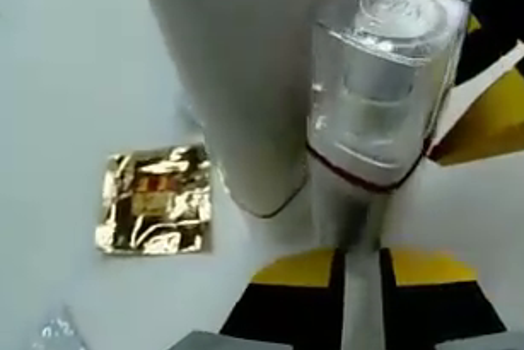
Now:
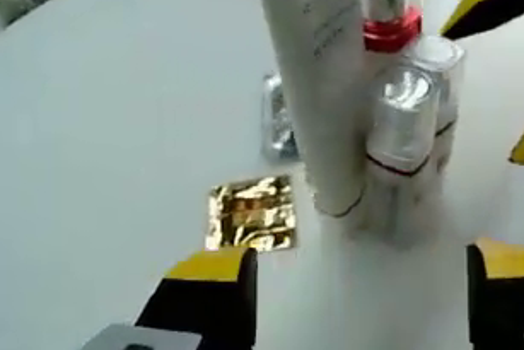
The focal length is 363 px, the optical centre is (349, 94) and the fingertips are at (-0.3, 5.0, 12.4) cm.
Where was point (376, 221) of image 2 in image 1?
[321, 224]
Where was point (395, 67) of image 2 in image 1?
out of view
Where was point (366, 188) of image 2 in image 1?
[307, 181]
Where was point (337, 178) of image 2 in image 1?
[257, 163]
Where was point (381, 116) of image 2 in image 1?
[332, 75]
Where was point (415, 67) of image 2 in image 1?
out of view
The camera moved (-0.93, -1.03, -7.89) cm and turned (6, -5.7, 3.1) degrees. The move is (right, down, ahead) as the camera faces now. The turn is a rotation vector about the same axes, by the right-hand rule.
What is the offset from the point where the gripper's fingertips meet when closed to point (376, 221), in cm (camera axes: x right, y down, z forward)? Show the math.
Match in image 1: (321, 224)
Lens distortion: small
With the camera's turn undone = (321, 224) rotated by (-6, 5.7, -3.1) degrees = (365, 269)
Disparity in y = 269 - 221 = 48 px
Pixels from centre = 269 - 94 = 175 px
Depth = (focal length * move down - pixels from centre * move ahead) / disparity = (363 * (-1.03) - 175 * (-7.89)) / 48 = (-373.89 - (-1380.75)) / 48 = 1006.86 / 48 = 21.0 cm
Right of the camera ≈ 1.6 cm
Down from the camera ≈ 7.7 cm
Offset = (right, down, depth) - fingertips = (1.6, 7.7, 21.0) - (-0.3, 5.0, 12.4) = (1.9, 2.7, 8.6) cm
If I closed now, would that point be between the fingertips? no
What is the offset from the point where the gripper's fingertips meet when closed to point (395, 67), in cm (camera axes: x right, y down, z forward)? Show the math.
Match in image 1: out of view, so can't triangulate
Depth ≈ 17.3 cm
Right of the camera = (x - centre x) * depth / focal length = (395 - 349) * 17.3 / 363 = 2.2 cm
Down from the camera = (y - centre y) * depth / focal length = (67 - 94) * 17.3 / 363 = -1.3 cm
Offset = (right, down, depth) - fingertips = (2.2, -1.3, 17.3) - (-0.3, 5.0, 12.4) = (2.5, -6.3, 4.9) cm
If I closed now, would that point be between the fingertips? no
